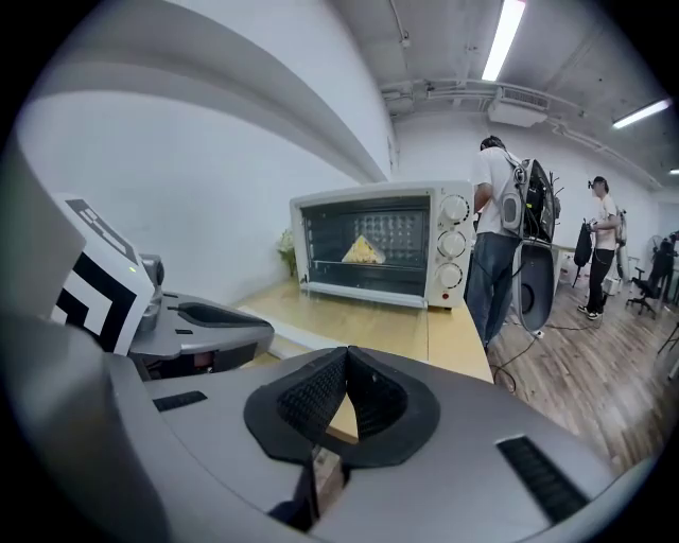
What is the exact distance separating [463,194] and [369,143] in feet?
3.841

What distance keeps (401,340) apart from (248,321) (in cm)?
24.4

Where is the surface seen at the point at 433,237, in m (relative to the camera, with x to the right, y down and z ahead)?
(0.169, -0.062, 0.280)

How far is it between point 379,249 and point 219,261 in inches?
17.37

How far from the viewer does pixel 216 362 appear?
0.082 metres

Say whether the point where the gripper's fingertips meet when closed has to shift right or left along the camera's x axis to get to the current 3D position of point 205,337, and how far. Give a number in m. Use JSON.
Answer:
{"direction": "left", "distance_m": 0.083}

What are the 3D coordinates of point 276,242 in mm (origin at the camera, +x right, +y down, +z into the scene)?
(-261, -105, 584)

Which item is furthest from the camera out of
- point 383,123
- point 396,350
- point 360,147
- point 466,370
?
point 383,123

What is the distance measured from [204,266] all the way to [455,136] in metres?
3.791

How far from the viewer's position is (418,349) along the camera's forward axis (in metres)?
0.240

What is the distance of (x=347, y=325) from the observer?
0.327 m

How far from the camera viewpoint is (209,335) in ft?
0.277

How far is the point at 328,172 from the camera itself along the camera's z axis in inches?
34.30

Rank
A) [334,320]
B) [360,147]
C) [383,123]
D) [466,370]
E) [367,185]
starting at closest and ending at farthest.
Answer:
[466,370] → [367,185] → [334,320] → [360,147] → [383,123]

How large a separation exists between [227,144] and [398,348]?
68.4 cm

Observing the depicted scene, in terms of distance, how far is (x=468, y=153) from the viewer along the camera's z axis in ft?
6.703

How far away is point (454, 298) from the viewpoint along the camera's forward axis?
11.41 inches

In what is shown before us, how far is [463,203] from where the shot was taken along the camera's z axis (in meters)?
0.232

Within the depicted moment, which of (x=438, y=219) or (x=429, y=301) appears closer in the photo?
(x=438, y=219)

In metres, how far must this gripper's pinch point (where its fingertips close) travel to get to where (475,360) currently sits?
0.246

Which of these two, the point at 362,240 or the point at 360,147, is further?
the point at 360,147

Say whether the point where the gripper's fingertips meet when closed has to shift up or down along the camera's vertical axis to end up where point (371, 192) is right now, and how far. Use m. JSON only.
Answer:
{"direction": "up", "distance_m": 0.209}

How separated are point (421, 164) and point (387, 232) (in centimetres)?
311.6

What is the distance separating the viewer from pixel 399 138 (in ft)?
8.263

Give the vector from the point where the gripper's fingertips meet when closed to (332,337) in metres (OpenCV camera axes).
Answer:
(-0.015, 0.076, 0.183)

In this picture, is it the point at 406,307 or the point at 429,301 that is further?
the point at 406,307

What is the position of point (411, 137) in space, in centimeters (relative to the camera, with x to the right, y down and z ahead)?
(126.9, -252.4, 241.6)
